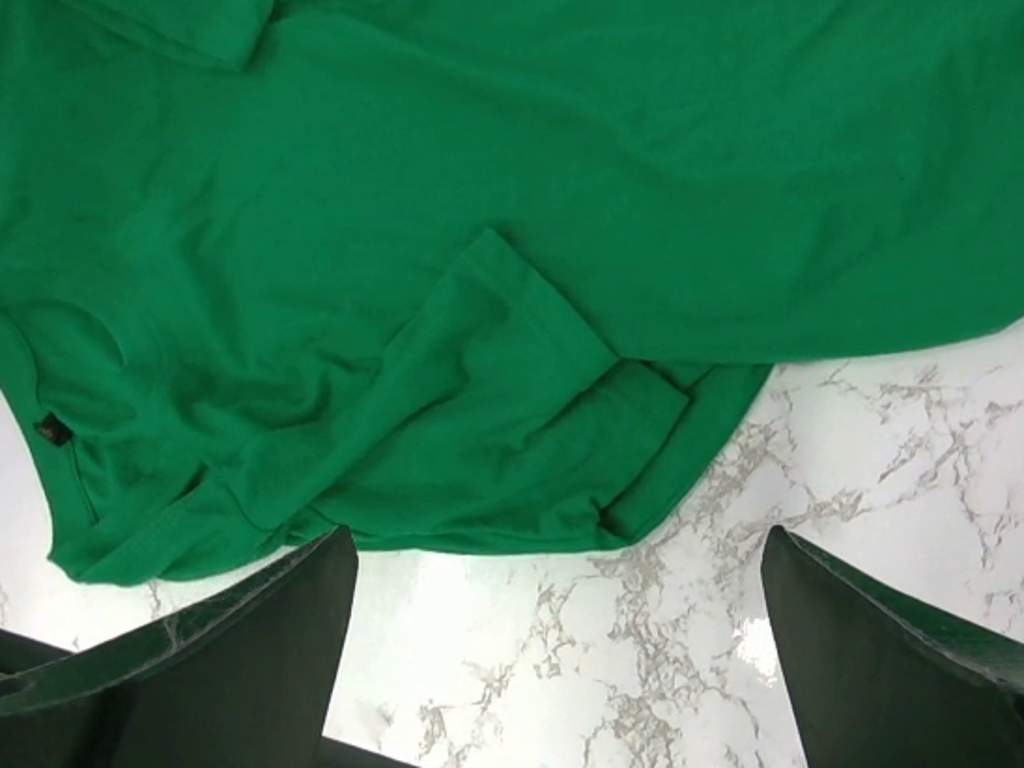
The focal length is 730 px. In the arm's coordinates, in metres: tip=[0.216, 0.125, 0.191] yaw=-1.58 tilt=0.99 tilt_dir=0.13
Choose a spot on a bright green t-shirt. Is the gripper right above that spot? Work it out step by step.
Bright green t-shirt: pixel (438, 273)
Going straight down, the gripper lands at: (640, 540)
Offset right in the picture: about -0.093 m
Offset up in the picture: about 0.126 m
Picture right, in the arm's axes = (cos(yaw), sin(yaw)) = (cos(-1.58), sin(-1.58)) = (-0.009, -1.000)
Picture up, in the arm's axes = (-sin(yaw), cos(yaw)) = (1.000, -0.009)
Move = offset right * picture right + offset up * picture up = -0.093 * (-0.009, -1.000) + 0.126 * (1.000, -0.009) = (0.127, 0.092) m
New position = tip + move = (0.216, 0.125) + (0.127, 0.092) = (0.343, 0.217) m
Distance to move = sqrt(0.127^2 + 0.092^2) = 0.157 m
Lined up (within 0.02 m)? 0.157 >= 0.02, so no
